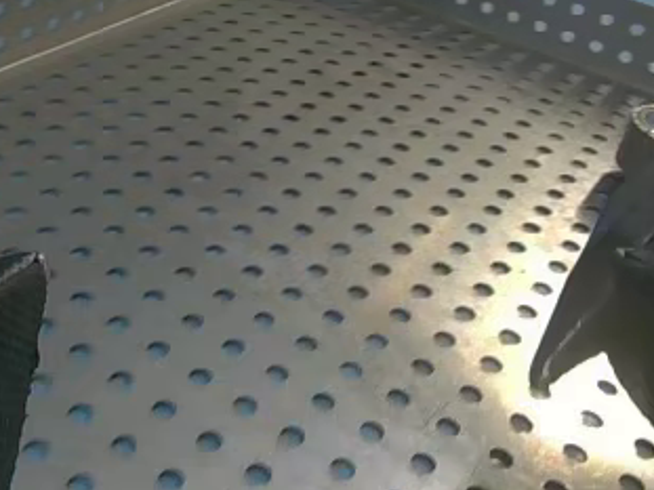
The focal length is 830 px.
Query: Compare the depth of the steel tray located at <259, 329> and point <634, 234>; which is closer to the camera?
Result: Point <634, 234>
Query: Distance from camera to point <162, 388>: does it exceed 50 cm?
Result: No
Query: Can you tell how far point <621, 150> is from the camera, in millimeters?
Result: 337 mm
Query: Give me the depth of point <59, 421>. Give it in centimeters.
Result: 19.6 cm
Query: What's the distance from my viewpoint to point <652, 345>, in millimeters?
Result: 95 mm
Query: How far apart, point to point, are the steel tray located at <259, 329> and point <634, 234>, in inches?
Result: 4.2 in
